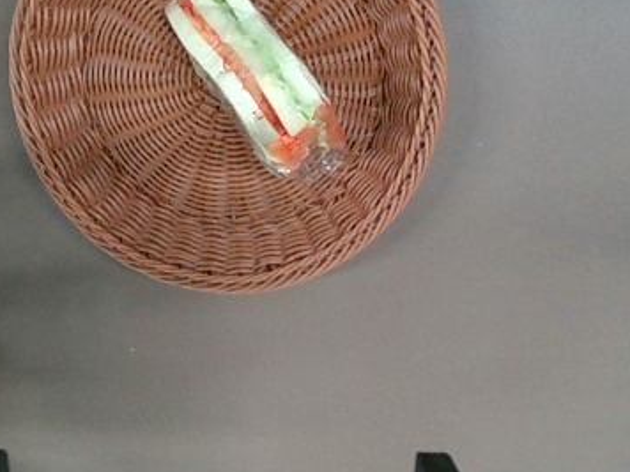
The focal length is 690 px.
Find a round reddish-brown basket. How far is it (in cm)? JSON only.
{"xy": [89, 144], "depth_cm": 51.3}
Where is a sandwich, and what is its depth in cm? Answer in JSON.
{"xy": [255, 91], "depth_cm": 39.9}
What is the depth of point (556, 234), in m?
0.521
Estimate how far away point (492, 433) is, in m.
0.583
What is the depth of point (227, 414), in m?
0.601
